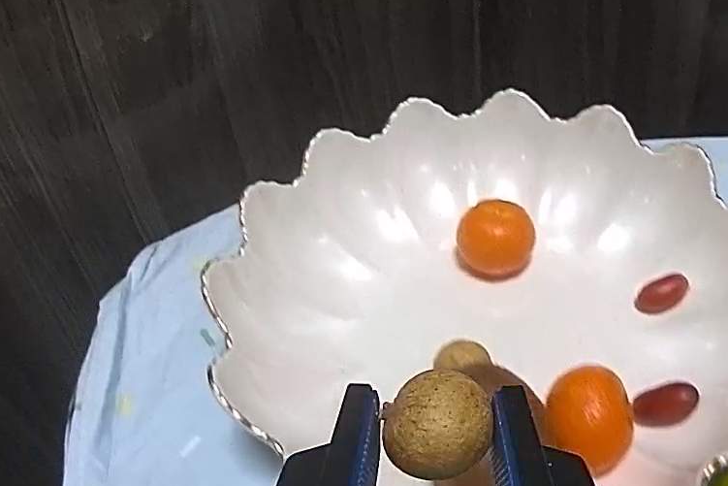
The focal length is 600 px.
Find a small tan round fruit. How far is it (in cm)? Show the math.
Position in the image: (438, 425)
Endpoints: (437, 370), (437, 479)
Span in pixels = 479 - 370 = 109 px
Physical span ≈ 2.1 cm
Depth = focal length * physical span / span in pixels = 600 * 2.1 / 109 = 11.6 cm
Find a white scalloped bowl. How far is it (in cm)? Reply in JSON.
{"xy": [341, 285], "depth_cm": 33.1}
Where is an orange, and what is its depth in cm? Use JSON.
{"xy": [588, 404], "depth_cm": 22.9}
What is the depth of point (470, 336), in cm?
31.4
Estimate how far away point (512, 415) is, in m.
0.104
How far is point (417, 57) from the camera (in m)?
0.616
